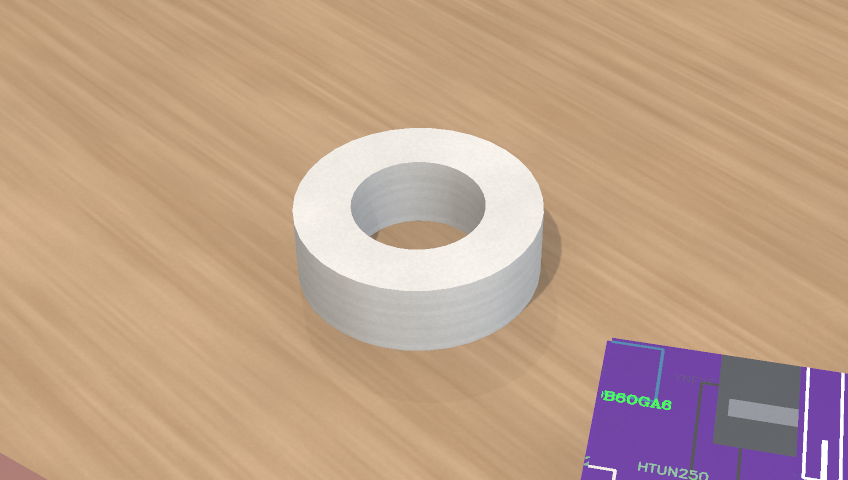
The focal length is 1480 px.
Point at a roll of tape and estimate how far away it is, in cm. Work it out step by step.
Location: (425, 281)
Edge pixels: (295, 239), (541, 239)
Size in the image = 541 - 295 = 246 px
Actual size ≈ 5.7 cm
Depth = focal length × actual size / size in the image = 1480 × 5.7 / 246 = 34.3 cm
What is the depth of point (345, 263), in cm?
33.4
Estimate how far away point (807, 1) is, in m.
0.447
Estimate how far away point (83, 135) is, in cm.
40.2
